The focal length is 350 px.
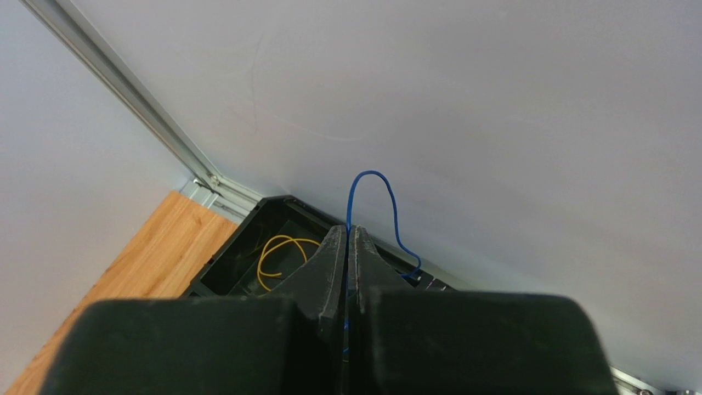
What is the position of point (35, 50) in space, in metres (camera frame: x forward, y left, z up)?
(0.365, 0.323, 0.152)

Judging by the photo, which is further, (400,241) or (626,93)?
(400,241)

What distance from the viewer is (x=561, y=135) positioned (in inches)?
7.62

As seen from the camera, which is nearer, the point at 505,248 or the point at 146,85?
the point at 505,248

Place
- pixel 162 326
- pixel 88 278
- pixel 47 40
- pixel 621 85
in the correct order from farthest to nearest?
pixel 88 278
pixel 47 40
pixel 621 85
pixel 162 326

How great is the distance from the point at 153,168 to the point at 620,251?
0.59 meters

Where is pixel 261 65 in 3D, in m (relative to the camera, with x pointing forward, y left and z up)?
(0.278, 0.067, 0.103)

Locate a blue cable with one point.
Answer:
(393,199)

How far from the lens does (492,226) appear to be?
30.7cm

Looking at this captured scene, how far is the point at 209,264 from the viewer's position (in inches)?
17.18

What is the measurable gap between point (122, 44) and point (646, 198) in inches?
18.97

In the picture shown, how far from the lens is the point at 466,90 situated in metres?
0.20

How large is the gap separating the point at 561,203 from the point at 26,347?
666 millimetres

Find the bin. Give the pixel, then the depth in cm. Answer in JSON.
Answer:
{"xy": [243, 240], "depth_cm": 47.0}

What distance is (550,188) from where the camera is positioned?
0.761 feet

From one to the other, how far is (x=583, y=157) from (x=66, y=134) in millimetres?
523

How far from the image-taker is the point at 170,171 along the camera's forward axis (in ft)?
1.91

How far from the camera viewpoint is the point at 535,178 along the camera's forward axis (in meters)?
0.23

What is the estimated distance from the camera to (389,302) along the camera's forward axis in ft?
0.11
